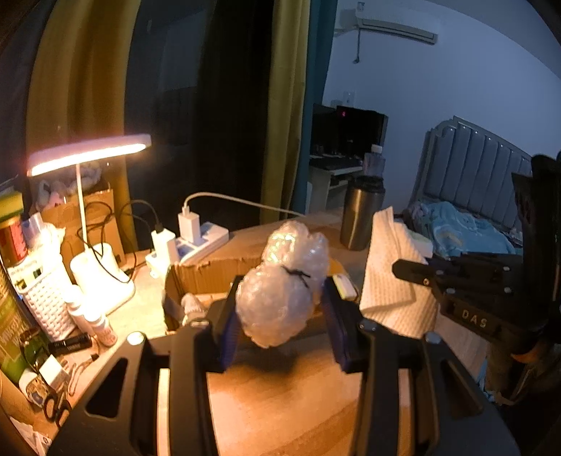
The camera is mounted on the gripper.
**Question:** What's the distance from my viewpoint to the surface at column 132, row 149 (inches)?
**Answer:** around 8.4 inches

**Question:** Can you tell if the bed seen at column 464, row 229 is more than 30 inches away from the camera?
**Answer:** yes

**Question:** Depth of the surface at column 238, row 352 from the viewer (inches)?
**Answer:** around 10.4 inches

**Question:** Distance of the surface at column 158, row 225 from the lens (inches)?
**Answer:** around 13.5 inches

